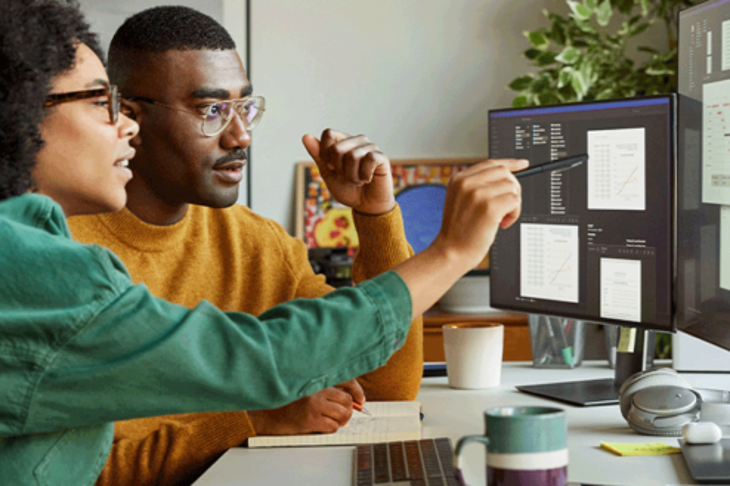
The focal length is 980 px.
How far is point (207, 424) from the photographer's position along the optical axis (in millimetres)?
1207

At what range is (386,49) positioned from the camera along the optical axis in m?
3.28

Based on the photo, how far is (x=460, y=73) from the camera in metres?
3.26

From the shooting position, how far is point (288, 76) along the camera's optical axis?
331cm

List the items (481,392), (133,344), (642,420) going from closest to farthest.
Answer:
1. (133,344)
2. (642,420)
3. (481,392)

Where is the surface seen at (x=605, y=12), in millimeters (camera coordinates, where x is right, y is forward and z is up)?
(676, 2810, 650)

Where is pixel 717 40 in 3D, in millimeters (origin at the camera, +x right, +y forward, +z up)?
(421, 1200, 242)

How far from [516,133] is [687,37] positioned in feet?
1.17

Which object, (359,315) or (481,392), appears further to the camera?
(481,392)

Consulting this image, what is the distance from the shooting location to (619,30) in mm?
2987

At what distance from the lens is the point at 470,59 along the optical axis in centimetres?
325

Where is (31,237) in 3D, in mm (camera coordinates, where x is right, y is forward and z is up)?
(-290, 837, 5)

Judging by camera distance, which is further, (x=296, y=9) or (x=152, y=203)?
(x=296, y=9)

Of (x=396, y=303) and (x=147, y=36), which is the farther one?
(x=147, y=36)

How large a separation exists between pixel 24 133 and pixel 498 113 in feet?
2.85

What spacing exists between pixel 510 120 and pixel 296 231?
1.74 metres

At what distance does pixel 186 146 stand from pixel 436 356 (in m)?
1.25

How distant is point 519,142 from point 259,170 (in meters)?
1.84

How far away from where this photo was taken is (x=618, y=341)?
1.55m

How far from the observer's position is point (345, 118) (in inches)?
130

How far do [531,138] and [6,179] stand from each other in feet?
2.90

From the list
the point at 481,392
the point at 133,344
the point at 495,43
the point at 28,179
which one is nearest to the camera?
the point at 133,344

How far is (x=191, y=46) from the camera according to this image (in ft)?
5.34
